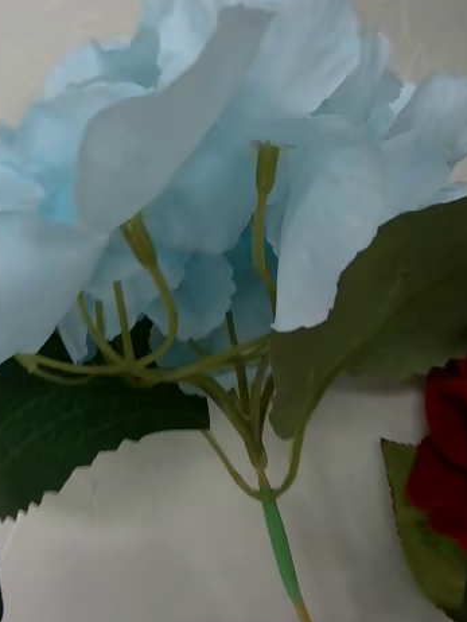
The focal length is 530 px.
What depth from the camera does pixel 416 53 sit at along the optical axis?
169 mm

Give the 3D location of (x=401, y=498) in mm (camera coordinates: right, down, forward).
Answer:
(52, 58, 165)

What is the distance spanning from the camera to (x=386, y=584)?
18.2cm

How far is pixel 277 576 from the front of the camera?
0.179 meters

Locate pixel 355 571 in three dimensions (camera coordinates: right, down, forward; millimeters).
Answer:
(41, 88, 181)

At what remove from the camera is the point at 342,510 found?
0.179 meters

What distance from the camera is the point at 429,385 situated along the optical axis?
0.536ft

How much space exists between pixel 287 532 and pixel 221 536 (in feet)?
0.072

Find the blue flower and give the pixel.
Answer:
(210,155)

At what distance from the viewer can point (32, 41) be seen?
0.160 m

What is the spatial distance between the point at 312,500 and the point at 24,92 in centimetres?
16.1

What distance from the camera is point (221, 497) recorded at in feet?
0.576

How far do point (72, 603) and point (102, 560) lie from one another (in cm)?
1.8

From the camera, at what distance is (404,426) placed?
17.8 cm

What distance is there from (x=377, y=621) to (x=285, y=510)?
51 millimetres
